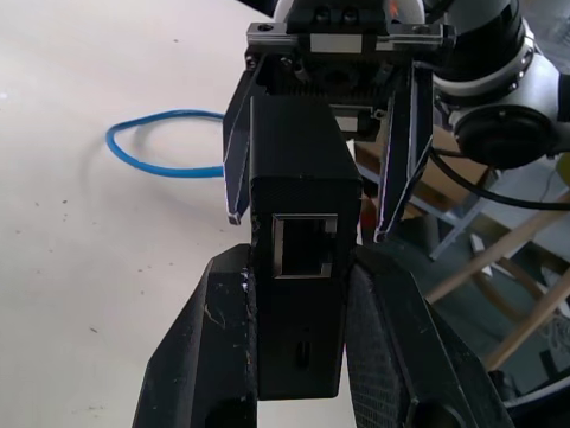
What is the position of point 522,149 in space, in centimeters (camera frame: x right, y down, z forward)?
(15.6, -4.2, 31.7)

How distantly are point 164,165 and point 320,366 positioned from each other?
0.24 meters

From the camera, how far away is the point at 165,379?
63mm

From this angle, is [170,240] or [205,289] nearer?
[205,289]

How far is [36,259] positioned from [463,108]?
0.27m

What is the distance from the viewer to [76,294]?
213 millimetres

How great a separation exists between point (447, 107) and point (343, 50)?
0.580 feet

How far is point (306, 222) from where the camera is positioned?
0.290ft

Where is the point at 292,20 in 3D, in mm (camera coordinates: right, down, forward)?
(2, -66, 159)

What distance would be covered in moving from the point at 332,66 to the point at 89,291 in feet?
0.49

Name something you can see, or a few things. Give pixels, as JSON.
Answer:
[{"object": "cable", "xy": [191, 172]}]

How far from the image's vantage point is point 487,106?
0.30m

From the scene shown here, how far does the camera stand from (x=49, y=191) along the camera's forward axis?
9.77 inches

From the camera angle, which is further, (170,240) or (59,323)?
(170,240)

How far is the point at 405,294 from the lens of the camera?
76 millimetres

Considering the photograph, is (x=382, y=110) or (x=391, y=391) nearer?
(x=391, y=391)

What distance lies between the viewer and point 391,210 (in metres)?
0.14

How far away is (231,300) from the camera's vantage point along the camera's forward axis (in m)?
0.07
